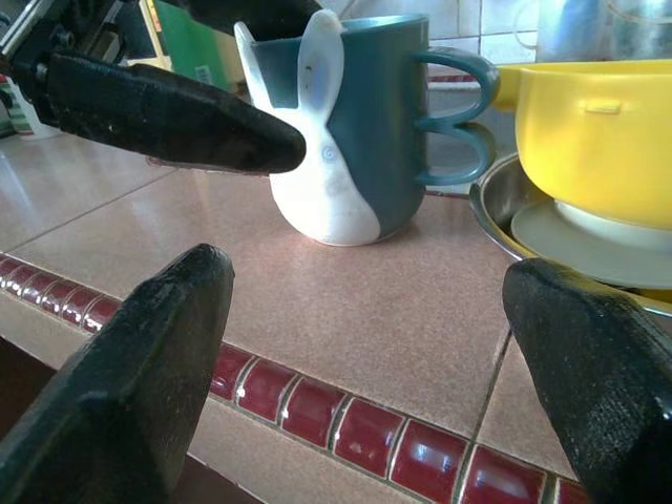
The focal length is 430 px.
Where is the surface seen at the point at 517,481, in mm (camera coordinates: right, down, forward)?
(46, 59, 106)

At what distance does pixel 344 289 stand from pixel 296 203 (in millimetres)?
45

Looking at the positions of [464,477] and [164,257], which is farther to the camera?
[164,257]

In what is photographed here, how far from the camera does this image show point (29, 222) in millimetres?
313

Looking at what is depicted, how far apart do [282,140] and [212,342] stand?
76mm

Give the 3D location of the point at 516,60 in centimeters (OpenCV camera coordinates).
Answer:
(23.7, -24.6, 55.4)

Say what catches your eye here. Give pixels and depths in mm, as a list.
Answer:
- mug [361, 127]: 167 mm

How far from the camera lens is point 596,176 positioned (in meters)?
0.133

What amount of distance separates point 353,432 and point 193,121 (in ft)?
0.336

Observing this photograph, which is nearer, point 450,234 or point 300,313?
point 300,313

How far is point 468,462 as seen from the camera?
112 millimetres

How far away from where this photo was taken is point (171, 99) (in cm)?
11.7

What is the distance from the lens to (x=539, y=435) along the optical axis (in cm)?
11.4

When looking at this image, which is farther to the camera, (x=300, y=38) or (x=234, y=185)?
(x=234, y=185)

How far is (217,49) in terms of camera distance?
0.516 meters

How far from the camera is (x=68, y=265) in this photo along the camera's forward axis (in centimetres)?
24.1

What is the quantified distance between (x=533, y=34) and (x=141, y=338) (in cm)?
61.4

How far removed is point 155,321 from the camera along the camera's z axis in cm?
6.4
